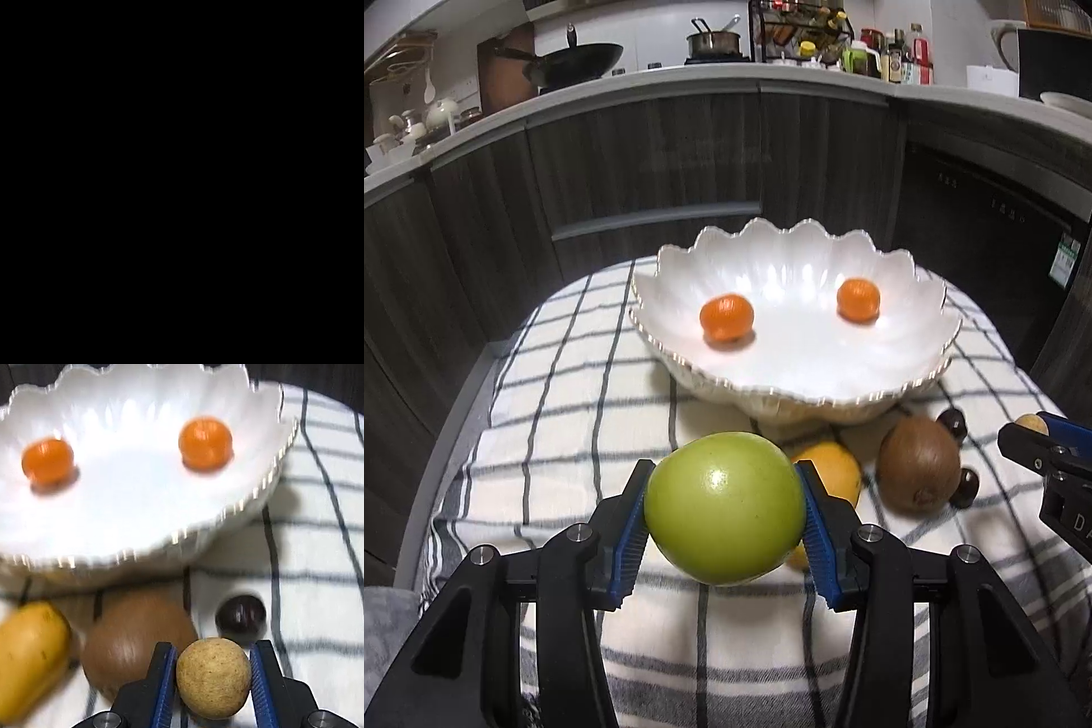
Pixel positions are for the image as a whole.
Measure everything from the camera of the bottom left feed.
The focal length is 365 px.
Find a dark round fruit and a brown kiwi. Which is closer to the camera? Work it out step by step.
Dark round fruit: pixel (240, 617), depth: about 20.3 cm
Brown kiwi: pixel (139, 646), depth: about 16.4 cm
Comparison: 16.4 < 20.3
Closer: brown kiwi
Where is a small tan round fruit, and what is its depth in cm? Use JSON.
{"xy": [214, 677], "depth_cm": 10.8}
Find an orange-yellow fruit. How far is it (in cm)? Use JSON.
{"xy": [21, 661], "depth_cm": 17.0}
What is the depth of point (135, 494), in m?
0.292
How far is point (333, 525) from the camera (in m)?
0.275
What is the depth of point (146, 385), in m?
0.352
